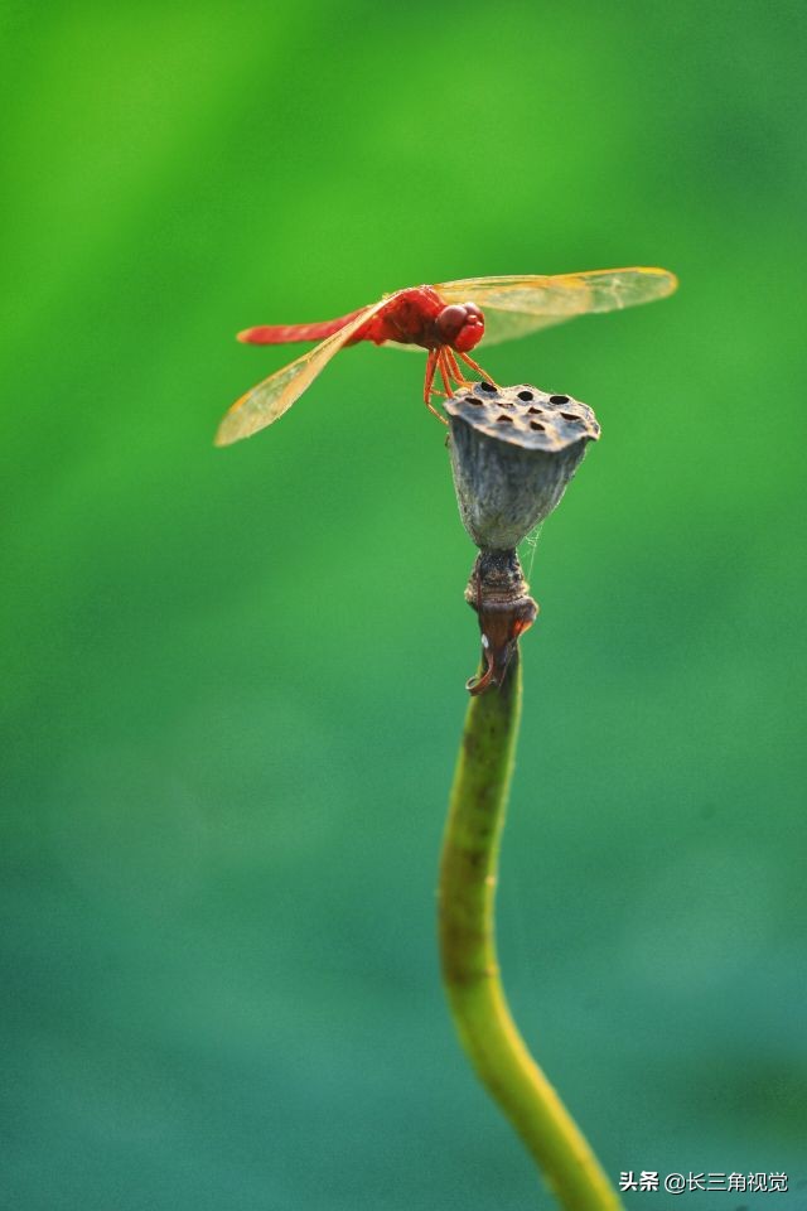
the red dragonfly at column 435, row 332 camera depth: 26.3cm
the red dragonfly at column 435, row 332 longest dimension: 6.3cm
